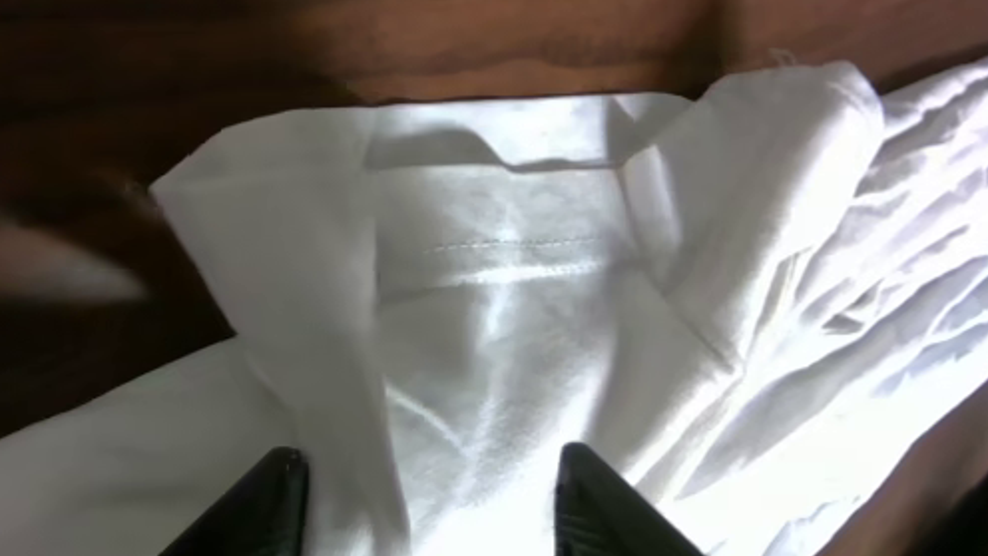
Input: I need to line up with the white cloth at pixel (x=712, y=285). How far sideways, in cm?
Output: 6.3 right
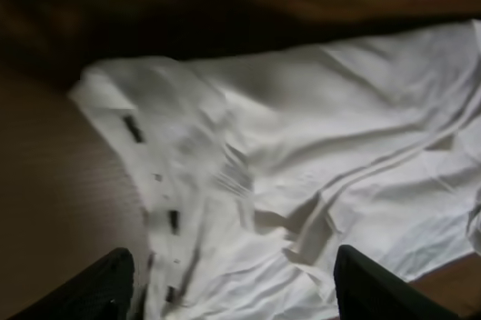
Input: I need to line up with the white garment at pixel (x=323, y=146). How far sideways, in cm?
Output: 4.8 right
